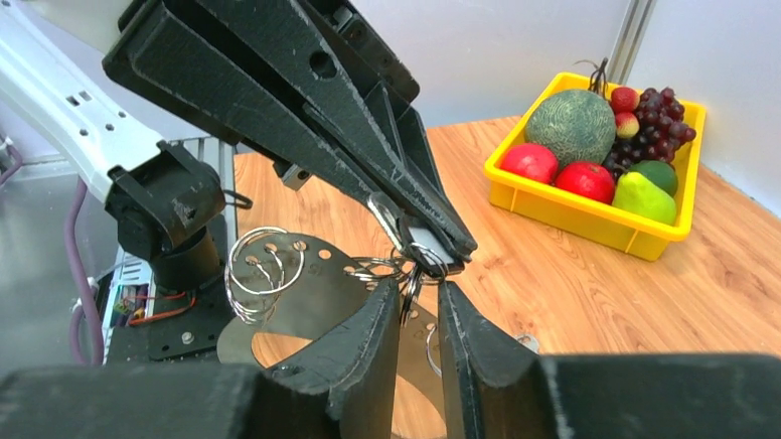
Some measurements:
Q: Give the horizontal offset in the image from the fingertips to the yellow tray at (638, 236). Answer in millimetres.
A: 257 to the right
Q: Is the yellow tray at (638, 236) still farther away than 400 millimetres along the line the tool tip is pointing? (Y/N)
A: N.
